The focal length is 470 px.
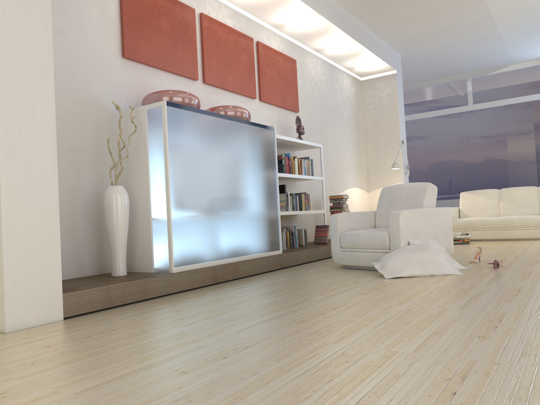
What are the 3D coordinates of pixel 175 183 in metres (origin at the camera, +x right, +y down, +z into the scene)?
(-0.77, -0.16, 3.83)

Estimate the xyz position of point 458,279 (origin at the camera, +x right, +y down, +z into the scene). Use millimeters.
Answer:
(1484, 608, 3682)

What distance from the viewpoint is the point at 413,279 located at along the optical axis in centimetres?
384

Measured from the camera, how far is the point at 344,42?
7.33m

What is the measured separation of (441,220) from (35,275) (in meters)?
3.60

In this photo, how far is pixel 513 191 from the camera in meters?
7.88

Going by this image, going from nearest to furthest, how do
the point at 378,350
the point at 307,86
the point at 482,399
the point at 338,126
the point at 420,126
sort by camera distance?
the point at 482,399, the point at 378,350, the point at 307,86, the point at 338,126, the point at 420,126

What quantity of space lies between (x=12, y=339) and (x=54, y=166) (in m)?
1.05

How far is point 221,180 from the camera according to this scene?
4.33m

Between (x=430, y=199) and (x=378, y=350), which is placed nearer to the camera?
(x=378, y=350)

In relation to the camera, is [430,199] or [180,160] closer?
[180,160]

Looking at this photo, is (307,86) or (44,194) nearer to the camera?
(44,194)

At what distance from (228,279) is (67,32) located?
250 centimetres

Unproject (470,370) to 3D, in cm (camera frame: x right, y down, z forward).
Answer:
(69, 58, 162)

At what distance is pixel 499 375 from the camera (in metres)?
1.56

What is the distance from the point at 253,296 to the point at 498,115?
15262mm

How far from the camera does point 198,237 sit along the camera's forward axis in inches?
158

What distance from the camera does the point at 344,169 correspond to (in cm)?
831

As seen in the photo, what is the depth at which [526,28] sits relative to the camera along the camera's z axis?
318 inches

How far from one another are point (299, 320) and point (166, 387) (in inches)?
41.6

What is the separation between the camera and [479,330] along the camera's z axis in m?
2.14

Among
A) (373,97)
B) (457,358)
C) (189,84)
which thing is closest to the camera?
(457,358)

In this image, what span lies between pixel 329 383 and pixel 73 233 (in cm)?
286
